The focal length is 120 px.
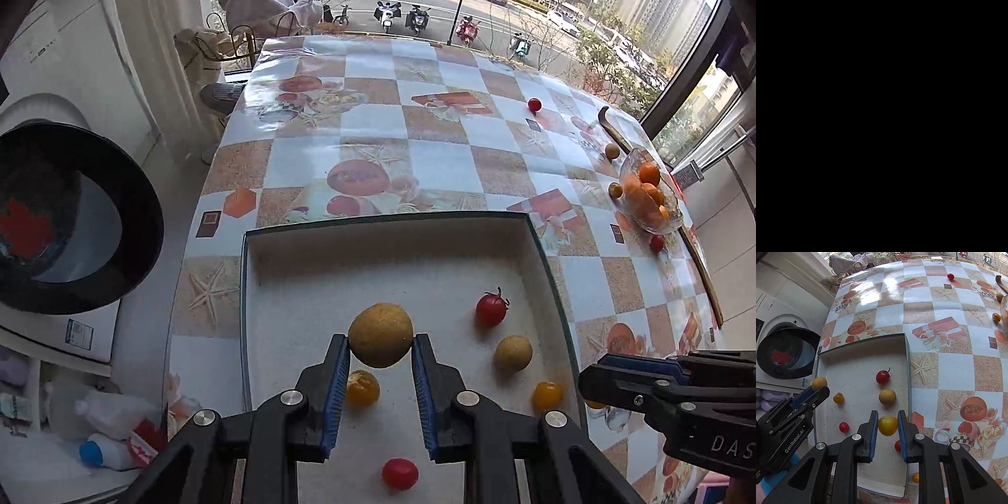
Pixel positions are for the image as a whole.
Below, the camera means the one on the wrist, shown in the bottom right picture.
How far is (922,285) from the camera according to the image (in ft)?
0.745

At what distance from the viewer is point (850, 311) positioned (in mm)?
297

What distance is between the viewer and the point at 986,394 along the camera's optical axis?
0.142m

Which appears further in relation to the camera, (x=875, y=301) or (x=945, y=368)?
(x=875, y=301)

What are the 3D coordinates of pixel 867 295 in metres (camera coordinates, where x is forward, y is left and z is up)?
(0.288, 0.045, 0.242)

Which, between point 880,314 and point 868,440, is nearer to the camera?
point 868,440

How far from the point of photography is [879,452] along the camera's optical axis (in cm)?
19.0

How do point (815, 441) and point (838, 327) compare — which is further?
point (838, 327)

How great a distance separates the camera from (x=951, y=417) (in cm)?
16.1

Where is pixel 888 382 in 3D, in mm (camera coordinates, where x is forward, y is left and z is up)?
(211, -12, -8)

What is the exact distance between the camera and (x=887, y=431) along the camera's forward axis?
116 millimetres

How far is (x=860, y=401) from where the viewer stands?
8.84 inches

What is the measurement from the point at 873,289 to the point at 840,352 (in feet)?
0.719

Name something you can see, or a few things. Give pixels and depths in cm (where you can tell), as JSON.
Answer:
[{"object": "washing machine", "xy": [783, 353]}, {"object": "yellow tomato", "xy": [887, 425], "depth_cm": 11.5}, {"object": "red tomato", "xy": [950, 276]}]

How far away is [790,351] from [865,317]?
31.90 inches

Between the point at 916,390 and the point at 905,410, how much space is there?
0.127ft

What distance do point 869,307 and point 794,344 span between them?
0.810 meters

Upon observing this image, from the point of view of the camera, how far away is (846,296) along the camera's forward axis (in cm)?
33.2
